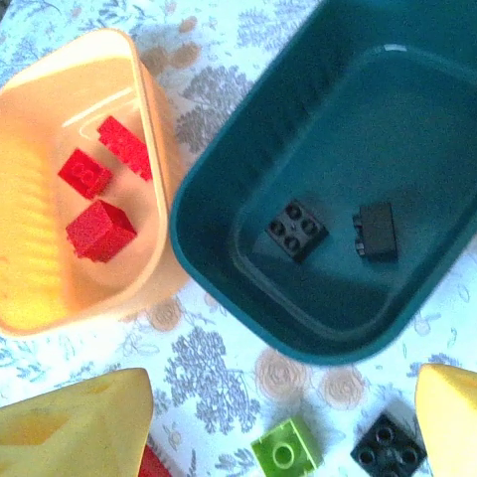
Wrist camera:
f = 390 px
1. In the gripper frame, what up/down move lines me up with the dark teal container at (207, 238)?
1.8 inches down
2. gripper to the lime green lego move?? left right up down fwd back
0.2 inches right, then 5.6 inches down, then 3.4 inches forward
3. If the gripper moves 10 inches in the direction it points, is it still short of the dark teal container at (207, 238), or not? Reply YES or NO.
NO
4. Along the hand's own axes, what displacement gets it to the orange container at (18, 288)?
8.1 inches left, then 3.7 inches down, then 7.5 inches forward
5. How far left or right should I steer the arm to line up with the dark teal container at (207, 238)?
2.0 inches left
